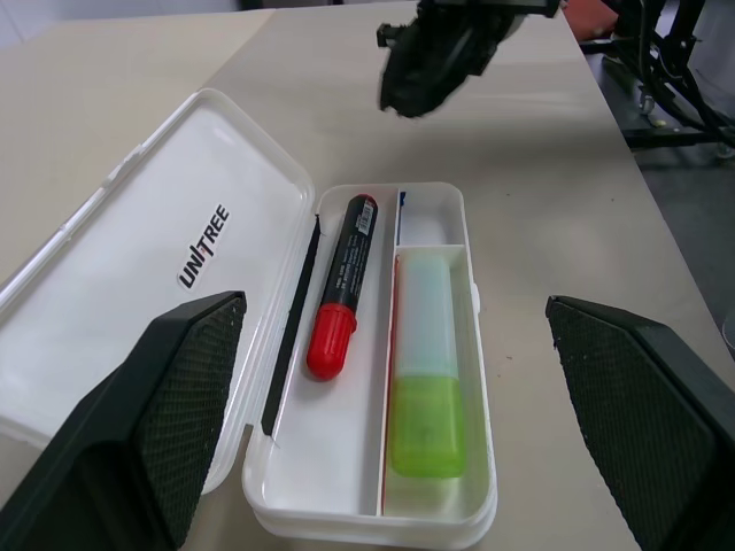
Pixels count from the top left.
Operator: Judging from the image, how far is pixel <222, 403> from the red marker at <341, 281>? Roughly is fine. Say it as you would aloud.
Robot: fourteen centimetres
Operator: Guess how far the red marker at <341, 281> is from the lens. Roughly is fine. Say it as you would aloud.
Robot: twenty-three centimetres
Operator: Which one's nearer, pixel <577, 387> or pixel <60, 381>?
Robot: pixel <577, 387>
Operator: Pixel <222, 403> is how far from the camera? Roughly is fine. Say it as you would aloud.
Robot: nine centimetres
Operator: Can you see whether pixel <188, 444> or pixel <260, 217> is farther from the camera?
Robot: pixel <260, 217>
Operator: Guess how far pixel <613, 416> is from the lens. Roughly is fine. Say it as you would aloud.
Robot: eight centimetres
Operator: Distance, pixel <260, 217> to pixel <60, 381>? Roughly is fine. Say it as you would aloud.
Robot: thirteen centimetres
